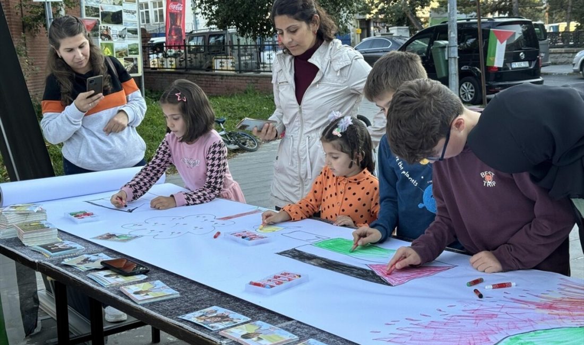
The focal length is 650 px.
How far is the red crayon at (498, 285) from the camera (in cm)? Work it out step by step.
Edge pixels: (484, 287), (515, 284)
Real size ≈ 8.5 cm
Size in the image = √((515 - 484)² + (287 - 284)²) = 31 px
Distance from the camera = focal length · real size / size in the image = 650 · 8.5 / 31 = 178.2 cm
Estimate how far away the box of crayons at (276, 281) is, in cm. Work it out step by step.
Edge pixels: (247, 291), (303, 274)
Real size ≈ 16.4 cm
Size in the image = √((303 - 247)² + (291 - 274)²) = 59 px
Distance from the camera = focal length · real size / size in the image = 650 · 16.4 / 59 = 180.7 cm
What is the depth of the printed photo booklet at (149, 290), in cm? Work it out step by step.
Edge pixels: (119, 287), (180, 295)
Real size ≈ 17.0 cm
Size in the image = √((180 - 119)² + (295 - 287)²) = 62 px
Distance from the camera = focal length · real size / size in the image = 650 · 17.0 / 62 = 178.2 cm
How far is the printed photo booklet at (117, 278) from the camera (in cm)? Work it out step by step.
Edge pixels: (87, 276), (147, 276)
Real size ≈ 18.3 cm
Size in the image = 147 - 87 = 60 px
Distance from the camera = focal length · real size / size in the image = 650 · 18.3 / 60 = 198.2 cm
